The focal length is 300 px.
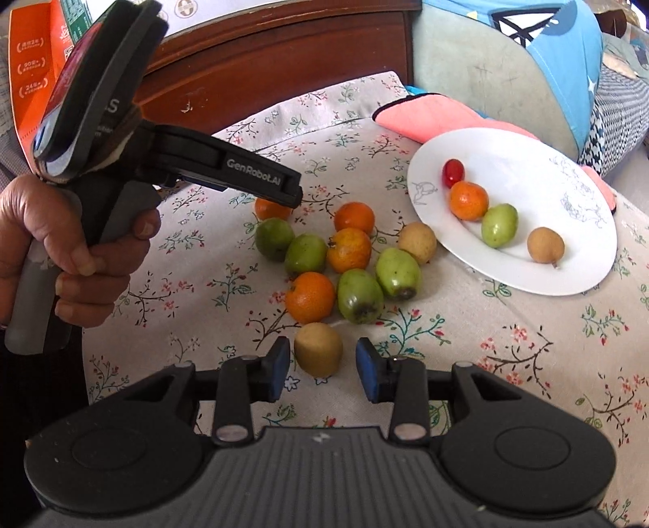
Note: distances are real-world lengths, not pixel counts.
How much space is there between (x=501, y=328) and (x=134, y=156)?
214 mm

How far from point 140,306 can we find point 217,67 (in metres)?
0.287

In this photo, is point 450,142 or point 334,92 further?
point 334,92

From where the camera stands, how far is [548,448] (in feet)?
0.137

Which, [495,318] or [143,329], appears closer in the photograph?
[495,318]

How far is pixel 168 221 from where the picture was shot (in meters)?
0.289

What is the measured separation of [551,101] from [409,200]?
0.891 ft

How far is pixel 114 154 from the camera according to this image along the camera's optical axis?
3.49 inches

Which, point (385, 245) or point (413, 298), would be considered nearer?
point (413, 298)

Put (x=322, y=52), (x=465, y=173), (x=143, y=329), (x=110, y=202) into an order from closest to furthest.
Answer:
(x=110, y=202)
(x=143, y=329)
(x=465, y=173)
(x=322, y=52)

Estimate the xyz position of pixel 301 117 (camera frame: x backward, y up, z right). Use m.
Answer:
(-0.362, 0.205, -0.024)

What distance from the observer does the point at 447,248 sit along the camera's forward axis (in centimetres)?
19.0

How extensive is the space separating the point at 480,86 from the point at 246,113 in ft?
1.130

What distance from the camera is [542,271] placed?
17.0 centimetres

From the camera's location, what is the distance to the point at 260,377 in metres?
0.092

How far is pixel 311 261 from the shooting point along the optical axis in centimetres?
19.5

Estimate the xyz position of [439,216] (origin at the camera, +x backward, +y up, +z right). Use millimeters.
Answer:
(-209, 42, 89)

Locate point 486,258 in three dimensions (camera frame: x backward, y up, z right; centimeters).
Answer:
(-18.1, 1.0, 11.1)

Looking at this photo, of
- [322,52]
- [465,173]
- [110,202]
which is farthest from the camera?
[322,52]

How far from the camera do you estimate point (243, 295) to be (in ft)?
0.690

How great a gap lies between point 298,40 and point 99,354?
0.419 meters

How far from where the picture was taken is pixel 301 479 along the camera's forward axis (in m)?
0.044

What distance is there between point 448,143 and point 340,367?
0.765 feet
